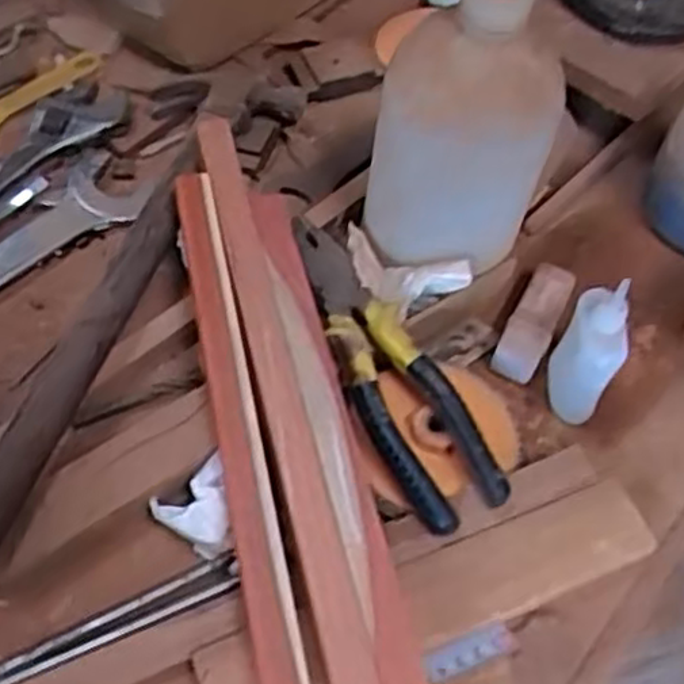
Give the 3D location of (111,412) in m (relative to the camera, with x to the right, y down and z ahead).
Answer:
(-0.131, 0.040, 0.505)

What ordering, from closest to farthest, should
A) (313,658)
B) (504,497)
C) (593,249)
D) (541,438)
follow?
(313,658), (504,497), (541,438), (593,249)

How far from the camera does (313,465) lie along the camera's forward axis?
0.437 metres

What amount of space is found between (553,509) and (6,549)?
272 mm

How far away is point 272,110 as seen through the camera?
0.603m

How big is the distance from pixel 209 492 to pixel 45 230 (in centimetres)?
21.4

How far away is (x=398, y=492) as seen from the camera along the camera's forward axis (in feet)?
1.564

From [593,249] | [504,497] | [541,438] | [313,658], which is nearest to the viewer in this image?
[313,658]

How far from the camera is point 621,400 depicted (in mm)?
540

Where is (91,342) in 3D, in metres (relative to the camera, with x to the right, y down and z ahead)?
(-0.134, 0.000, 0.472)

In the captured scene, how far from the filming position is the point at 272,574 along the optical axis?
16.72 inches

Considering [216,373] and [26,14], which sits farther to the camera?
[26,14]

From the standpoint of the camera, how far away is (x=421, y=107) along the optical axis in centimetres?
44.7

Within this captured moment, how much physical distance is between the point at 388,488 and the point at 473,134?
187mm

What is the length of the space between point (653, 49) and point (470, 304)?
0.775 ft

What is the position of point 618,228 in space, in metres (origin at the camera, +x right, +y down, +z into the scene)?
(0.186, -0.078, 0.611)

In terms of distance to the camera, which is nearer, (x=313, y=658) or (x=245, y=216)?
(x=313, y=658)

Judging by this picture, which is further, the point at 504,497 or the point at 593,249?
the point at 593,249

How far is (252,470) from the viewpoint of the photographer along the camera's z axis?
43.8cm

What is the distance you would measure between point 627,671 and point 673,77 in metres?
0.763

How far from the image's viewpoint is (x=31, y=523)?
0.441m

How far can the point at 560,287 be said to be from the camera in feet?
1.800

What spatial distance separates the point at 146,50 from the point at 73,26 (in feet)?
0.214
